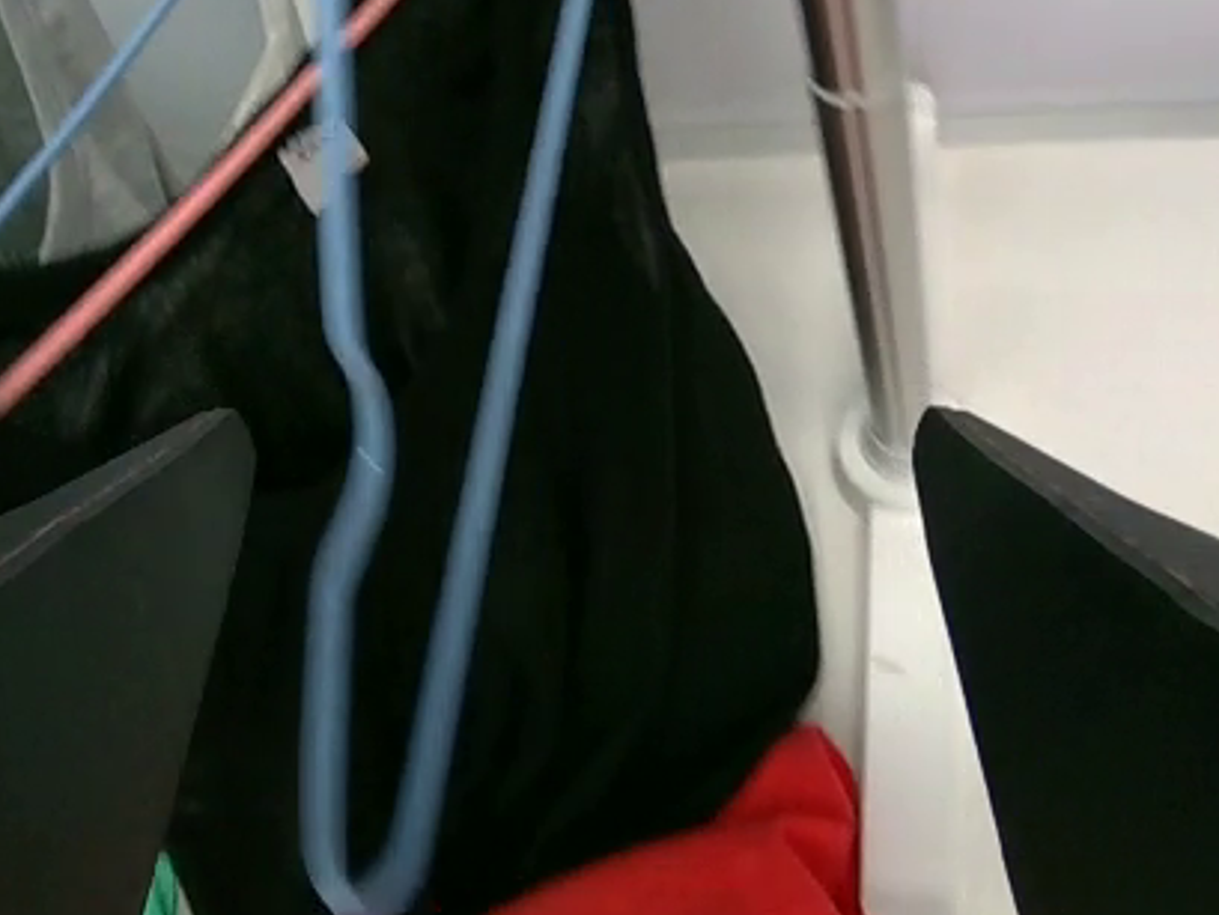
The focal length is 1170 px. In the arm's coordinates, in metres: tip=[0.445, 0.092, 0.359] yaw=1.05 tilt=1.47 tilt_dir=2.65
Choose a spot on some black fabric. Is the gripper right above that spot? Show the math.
Black fabric: pixel (648, 627)
Where the gripper would land: (776, 824)
Error right in the picture ~ -0.036 m
Error up in the picture ~ 0.059 m
Picture right, in the arm's axes = (cos(yaw), sin(yaw)) = (cos(1.05), sin(1.05)) = (0.498, 0.867)
Picture up, in the arm's axes = (-sin(yaw), cos(yaw)) = (-0.867, 0.498)
Move = error right * picture right + error up * picture up = -0.036 * (0.498, 0.867) + 0.059 * (-0.867, 0.498) = (-0.069, -0.002) m
Goal = tip + move = (0.445, 0.092) + (-0.069, -0.002) = (0.376, 0.090) m
Length of the move = sqrt((-0.069)**2 + (-0.002)**2) = 0.069 m
Lined up (within 0.02 m)? 0.069 >= 0.02, so no
